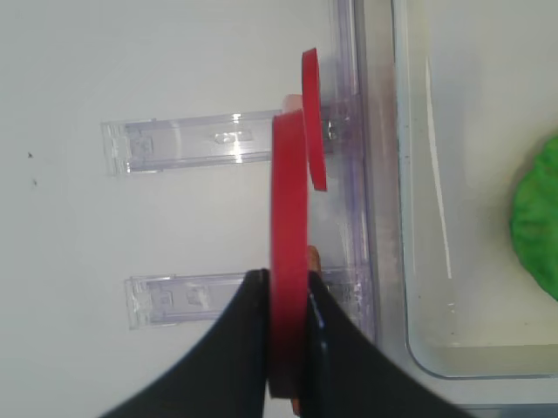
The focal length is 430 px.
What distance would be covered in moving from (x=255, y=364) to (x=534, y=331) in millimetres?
289

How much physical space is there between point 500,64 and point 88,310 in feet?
1.111

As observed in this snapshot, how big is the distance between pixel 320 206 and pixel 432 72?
0.378ft

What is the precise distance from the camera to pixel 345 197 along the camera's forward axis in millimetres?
297

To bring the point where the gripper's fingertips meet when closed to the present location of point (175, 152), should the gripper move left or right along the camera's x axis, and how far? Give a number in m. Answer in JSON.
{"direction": "left", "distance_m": 0.076}

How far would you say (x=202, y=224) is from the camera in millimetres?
311

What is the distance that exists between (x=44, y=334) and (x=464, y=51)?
0.367 metres

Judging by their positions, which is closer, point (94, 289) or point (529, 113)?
point (529, 113)

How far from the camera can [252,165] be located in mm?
301

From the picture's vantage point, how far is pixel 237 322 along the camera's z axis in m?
0.087

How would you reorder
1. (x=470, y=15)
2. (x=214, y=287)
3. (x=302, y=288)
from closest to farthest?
(x=302, y=288) < (x=470, y=15) < (x=214, y=287)

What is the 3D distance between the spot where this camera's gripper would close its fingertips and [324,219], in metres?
0.183

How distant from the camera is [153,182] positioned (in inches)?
12.23

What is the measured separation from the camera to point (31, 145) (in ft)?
1.042

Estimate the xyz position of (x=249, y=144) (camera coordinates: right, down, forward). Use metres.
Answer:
(-0.021, -0.032, 0.299)

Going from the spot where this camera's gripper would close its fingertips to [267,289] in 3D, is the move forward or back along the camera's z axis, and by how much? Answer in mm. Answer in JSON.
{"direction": "back", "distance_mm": 19}

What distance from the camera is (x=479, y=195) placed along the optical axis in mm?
286

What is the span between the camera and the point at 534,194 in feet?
0.864

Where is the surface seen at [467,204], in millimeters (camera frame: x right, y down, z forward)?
(126, 10, 288)

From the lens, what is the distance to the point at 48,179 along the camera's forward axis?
1.047 feet

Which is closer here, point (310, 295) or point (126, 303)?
point (310, 295)

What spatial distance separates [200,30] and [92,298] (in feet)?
0.699

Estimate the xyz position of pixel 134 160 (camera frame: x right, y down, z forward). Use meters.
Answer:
(-0.105, -0.021, 0.310)

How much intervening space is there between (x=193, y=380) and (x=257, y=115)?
0.795 feet

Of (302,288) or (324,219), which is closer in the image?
(302,288)

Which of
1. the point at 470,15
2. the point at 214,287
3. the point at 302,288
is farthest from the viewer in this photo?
the point at 214,287

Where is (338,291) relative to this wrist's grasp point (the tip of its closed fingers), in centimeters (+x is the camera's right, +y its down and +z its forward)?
(4.1, 4.5, 18.5)
